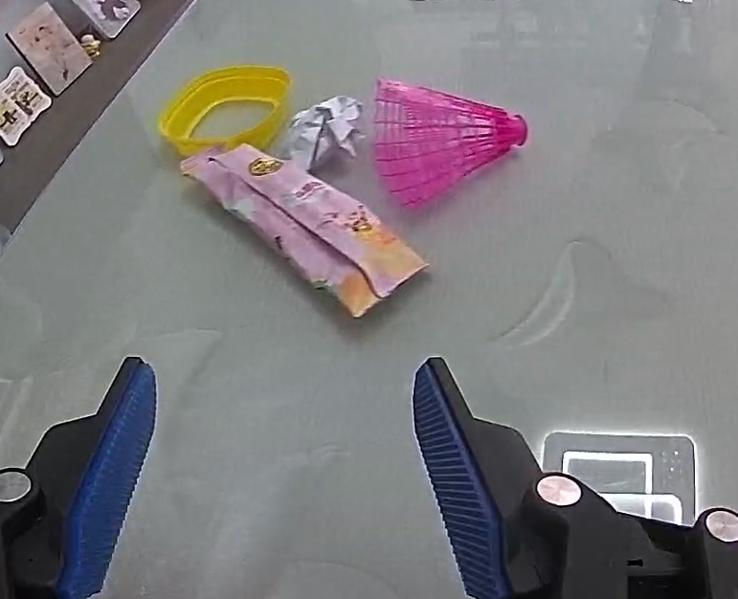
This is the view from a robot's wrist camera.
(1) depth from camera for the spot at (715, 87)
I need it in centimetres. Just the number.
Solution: 29.6
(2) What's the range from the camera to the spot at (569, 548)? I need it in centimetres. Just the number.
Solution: 7.1
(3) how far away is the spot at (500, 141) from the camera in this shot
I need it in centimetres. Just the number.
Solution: 26.3
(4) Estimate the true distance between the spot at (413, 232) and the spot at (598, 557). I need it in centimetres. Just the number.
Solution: 19.7
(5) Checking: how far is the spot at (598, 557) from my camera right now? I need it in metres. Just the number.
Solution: 0.070
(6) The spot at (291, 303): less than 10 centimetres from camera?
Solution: No
